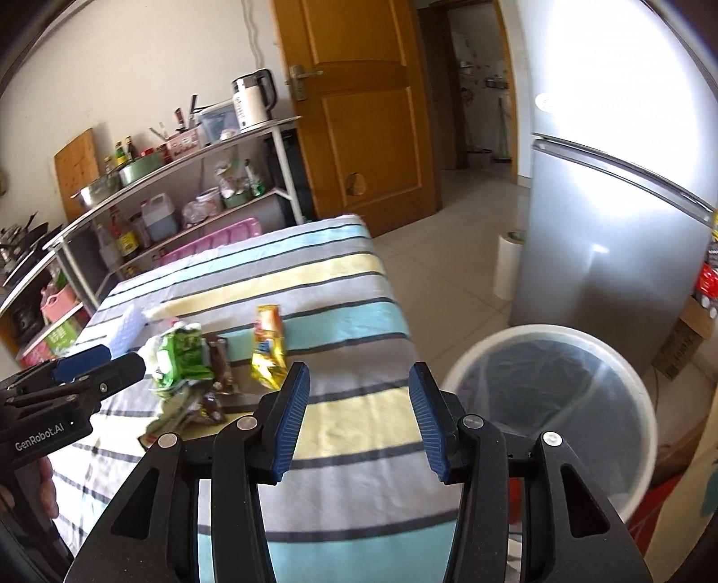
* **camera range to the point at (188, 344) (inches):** 8.9
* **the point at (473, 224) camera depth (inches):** 58.8
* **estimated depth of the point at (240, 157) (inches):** 46.5
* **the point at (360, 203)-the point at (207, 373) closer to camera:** point at (207, 373)
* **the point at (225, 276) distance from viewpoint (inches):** 15.0
